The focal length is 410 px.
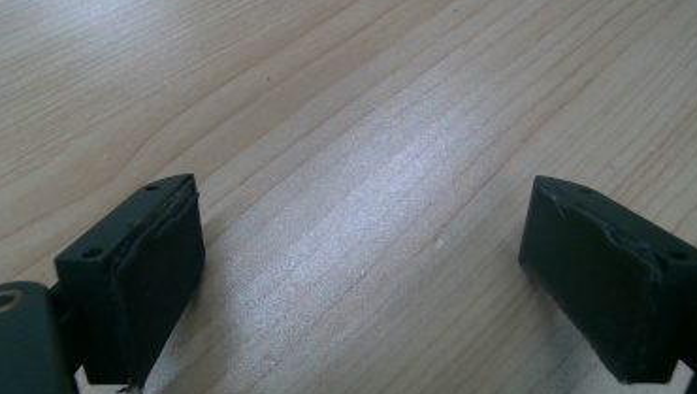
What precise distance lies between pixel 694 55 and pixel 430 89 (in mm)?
91

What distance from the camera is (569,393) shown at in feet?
0.305

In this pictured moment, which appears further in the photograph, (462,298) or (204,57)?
(204,57)

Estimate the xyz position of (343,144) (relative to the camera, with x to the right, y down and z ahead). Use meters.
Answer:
(-0.001, -0.015, 0.119)

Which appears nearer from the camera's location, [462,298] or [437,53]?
[462,298]

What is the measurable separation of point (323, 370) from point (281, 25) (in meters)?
0.109

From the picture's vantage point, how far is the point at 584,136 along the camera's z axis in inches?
4.88

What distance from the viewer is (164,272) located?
0.255ft

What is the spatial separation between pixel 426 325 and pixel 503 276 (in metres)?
0.024

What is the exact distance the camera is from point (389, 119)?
0.123 m

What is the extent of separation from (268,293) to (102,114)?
7.5cm

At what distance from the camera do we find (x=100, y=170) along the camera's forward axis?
11.2 centimetres

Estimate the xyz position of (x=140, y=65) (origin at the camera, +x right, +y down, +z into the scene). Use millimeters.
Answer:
(-66, -42, 128)

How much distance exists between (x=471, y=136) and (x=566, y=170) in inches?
1.10

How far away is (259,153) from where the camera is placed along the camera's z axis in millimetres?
116

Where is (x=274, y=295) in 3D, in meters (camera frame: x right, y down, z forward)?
(-0.018, 0.024, 0.099)

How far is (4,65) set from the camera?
0.126m

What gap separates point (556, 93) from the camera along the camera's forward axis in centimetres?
13.0

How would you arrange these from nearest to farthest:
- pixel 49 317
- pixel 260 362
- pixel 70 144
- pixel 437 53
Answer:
pixel 49 317 < pixel 260 362 < pixel 70 144 < pixel 437 53

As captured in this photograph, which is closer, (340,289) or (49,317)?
(49,317)

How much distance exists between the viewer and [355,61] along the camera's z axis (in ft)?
0.435

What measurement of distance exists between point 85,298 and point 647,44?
0.176 m

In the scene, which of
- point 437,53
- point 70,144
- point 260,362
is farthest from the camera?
point 437,53
